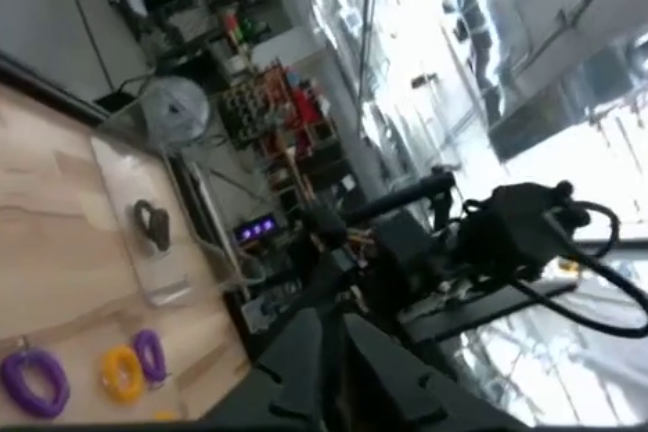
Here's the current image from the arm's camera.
<question>Would the orange keychain at pixel (122, 373) be in the half of this photo touching the neighbouring image if the neighbour went on the left?</question>
<answer>yes</answer>
<question>Which side of the orange keychain at pixel (122, 373) do I put my fingers on to slide it farther from the gripper, left or right, in the camera view?</question>
<answer>right</answer>
